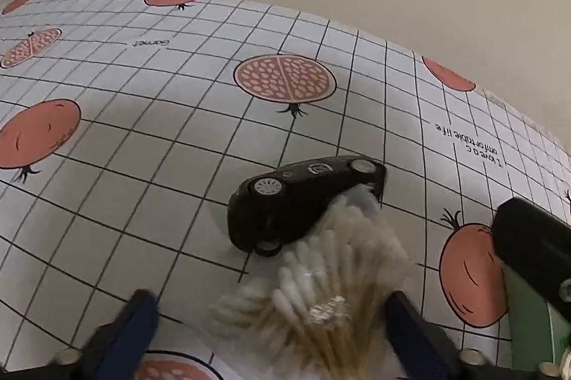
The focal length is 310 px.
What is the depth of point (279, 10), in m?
0.256
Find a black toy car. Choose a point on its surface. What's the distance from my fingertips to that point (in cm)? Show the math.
Where the fingertips would meet: at (266, 290), depth ≈ 13.1 cm
Black toy car: at (273, 208), depth ≈ 11.2 cm
Ahead = object depth - fingertip depth = 11.2 - 13.1 = -1.9 cm
Right of the fingertips ≈ 0.2 cm
Down from the fingertips ≈ -3.5 cm
Distance = √(ahead² + right² + down²) = √((-1.9)² + 0.2² + (-3.5)²) = 4.0 cm
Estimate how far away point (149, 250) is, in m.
0.131
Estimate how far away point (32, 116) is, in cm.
16.2
